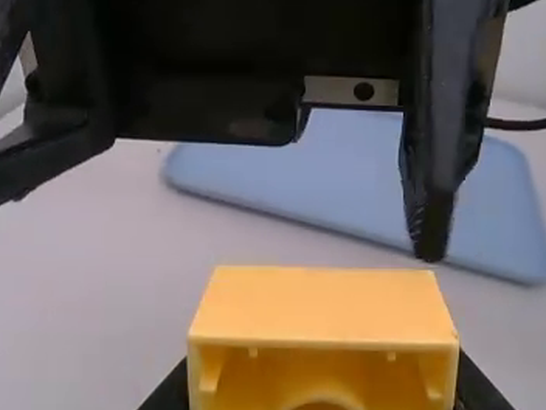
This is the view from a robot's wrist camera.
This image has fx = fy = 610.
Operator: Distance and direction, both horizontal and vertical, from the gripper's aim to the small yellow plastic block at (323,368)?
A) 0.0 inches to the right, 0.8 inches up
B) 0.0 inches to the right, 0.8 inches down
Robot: A) 0.0 inches to the right, 0.8 inches up
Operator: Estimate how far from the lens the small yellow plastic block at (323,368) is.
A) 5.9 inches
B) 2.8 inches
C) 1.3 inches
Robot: B) 2.8 inches
